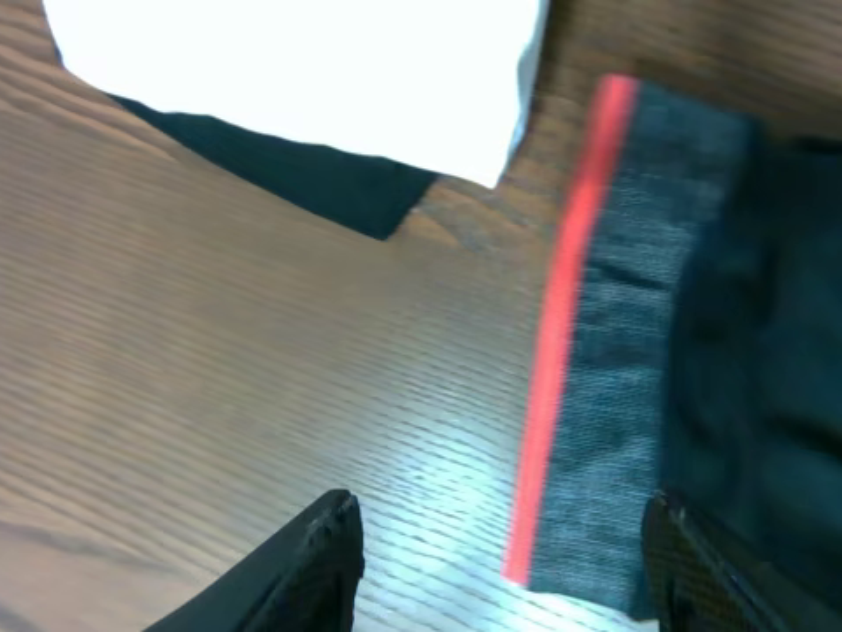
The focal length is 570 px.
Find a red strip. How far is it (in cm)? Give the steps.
Location: (614, 97)
Opposite edges: (505, 576), (616, 76)
Size in pixels = √((616 − 505)² + (576 − 76)²) = 512 px
Real size ≈ 21.2 cm
Distance = focal length × real size / size in pixels = 570 × 21.2 / 512 = 23.6 cm
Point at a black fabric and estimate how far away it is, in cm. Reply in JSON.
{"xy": [362, 190], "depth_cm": 23.8}
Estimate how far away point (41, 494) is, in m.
0.27
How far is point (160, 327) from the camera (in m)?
0.26
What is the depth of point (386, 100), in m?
0.18
